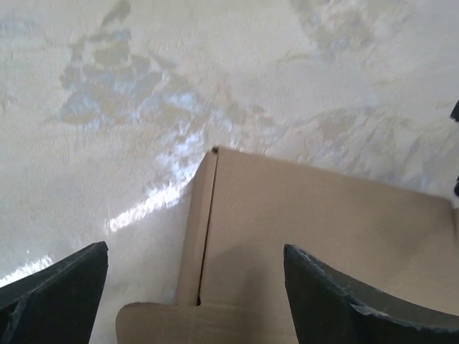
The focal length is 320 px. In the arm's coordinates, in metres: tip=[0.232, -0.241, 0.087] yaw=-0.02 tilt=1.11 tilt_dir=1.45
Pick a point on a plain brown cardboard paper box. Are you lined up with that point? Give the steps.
Plain brown cardboard paper box: pixel (390, 237)
Spot straight below the gripper: (184, 257)
Offset right in the image ≈ 0.130 m
Offset up in the image ≈ 0.014 m
Image right, in the arm's axes = (cos(yaw), sin(yaw)) = (cos(-0.02), sin(-0.02)) = (1.000, -0.020)
Image up, in the arm's axes = (-sin(yaw), cos(yaw)) = (0.020, 1.000)
Move = offset right × image right + offset up × image up = 0.130 × (1.000, -0.020) + 0.014 × (0.020, 1.000) = (0.130, 0.011) m
Target = tip + move = (0.232, -0.241) + (0.130, 0.011) = (0.362, -0.230) m
Length of the move = √(0.130² + 0.011²) = 0.130 m
Lined up (within 0.02 m)? 0.130 ≥ 0.02, so no
